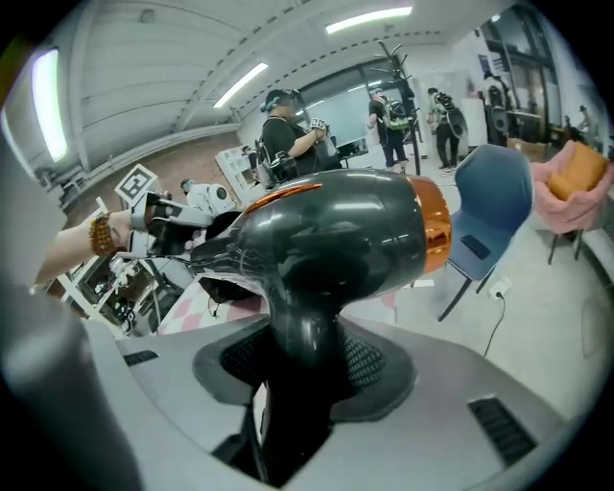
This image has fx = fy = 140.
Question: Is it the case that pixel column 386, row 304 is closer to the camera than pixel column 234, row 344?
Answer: No

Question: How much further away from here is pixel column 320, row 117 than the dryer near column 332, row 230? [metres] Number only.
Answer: 2.863

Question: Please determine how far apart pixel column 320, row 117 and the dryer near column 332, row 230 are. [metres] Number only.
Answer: 4.287

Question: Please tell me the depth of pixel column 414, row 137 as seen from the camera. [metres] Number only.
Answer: 0.962

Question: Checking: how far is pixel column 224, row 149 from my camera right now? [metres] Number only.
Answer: 3.065

